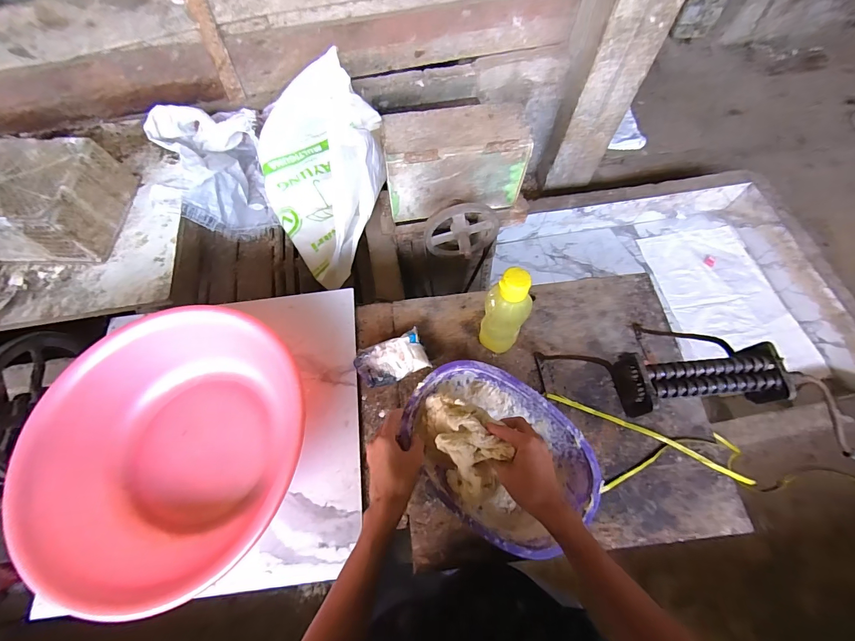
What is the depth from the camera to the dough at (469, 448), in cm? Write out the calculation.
Edges: (428, 397), (494, 491)
Physical span parallel to the image plane ≈ 17.1 cm
Apparent span = √((494 - 428)² + (491 - 397)²) = 115 px
Focal length ≈ 370 px
Depth = focal length · physical span / apparent span = 370 · 17.1 / 115 = 55.0 cm
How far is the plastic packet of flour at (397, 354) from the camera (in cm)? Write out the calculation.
Edges: (357, 374), (423, 346)
Physical span parallel to the image plane ≈ 13.0 cm
Apparent span = √((423 - 357)² + (374 - 346)²) = 72 px
Depth = focal length · physical span / apparent span = 370 · 13.0 / 72 = 66.8 cm
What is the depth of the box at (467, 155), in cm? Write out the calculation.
Edges: (385, 154), (532, 154)
Physical span parallel to the image plane ≈ 38.2 cm
Apparent span = 532 - 385 = 147 px
Depth = focal length · physical span / apparent span = 370 · 38.2 / 147 = 96.1 cm
